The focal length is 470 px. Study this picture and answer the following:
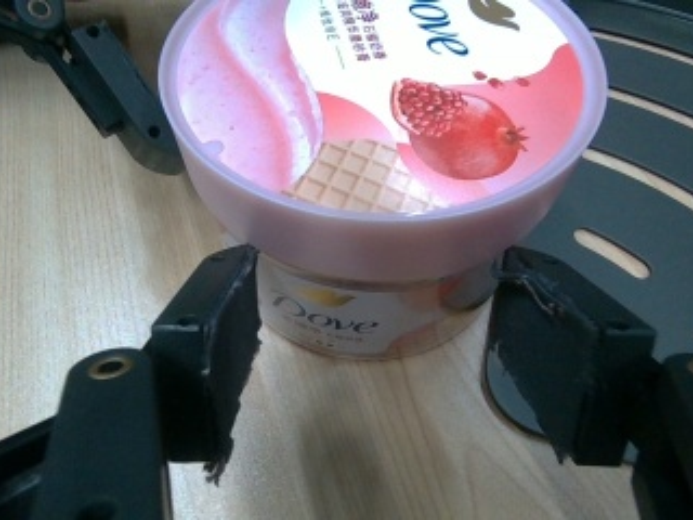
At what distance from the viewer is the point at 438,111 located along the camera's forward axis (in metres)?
0.10

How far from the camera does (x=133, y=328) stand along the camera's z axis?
0.475ft

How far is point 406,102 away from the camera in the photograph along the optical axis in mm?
97

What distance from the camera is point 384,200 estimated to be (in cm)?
8.5

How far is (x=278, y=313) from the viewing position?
0.11m

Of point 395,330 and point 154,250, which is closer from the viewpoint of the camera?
point 395,330

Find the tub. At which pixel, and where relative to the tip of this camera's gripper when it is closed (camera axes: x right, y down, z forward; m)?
[382, 111], offset (0.002, -0.037, -0.017)

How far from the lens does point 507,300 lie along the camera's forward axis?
91 mm

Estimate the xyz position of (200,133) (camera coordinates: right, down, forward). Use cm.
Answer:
(-3.0, -2.6, 9.4)

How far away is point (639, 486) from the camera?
0.219 feet

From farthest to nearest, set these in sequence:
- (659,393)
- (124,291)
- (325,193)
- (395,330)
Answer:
(124,291) > (395,330) > (325,193) > (659,393)

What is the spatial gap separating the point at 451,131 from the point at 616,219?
106 millimetres

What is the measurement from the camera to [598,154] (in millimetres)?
184

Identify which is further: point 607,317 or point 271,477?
point 271,477

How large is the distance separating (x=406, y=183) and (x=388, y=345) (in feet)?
0.18

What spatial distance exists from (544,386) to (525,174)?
3.8 centimetres

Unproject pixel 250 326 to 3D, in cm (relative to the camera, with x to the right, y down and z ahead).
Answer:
(-1.8, 1.3, 8.9)

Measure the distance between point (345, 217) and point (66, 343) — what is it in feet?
0.36
